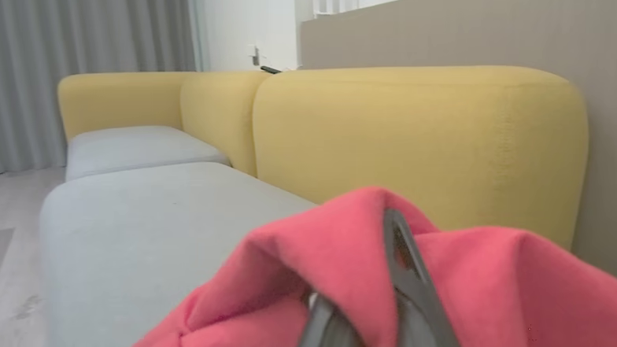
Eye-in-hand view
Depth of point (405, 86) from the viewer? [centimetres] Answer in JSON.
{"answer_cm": 79.0}
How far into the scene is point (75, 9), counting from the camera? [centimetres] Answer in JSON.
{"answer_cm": 295.7}
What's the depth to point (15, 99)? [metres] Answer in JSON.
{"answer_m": 2.899}
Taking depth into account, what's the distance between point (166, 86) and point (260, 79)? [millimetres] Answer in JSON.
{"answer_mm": 1146}
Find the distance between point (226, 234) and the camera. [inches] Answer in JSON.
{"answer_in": 29.8}
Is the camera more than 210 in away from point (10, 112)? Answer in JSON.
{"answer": false}
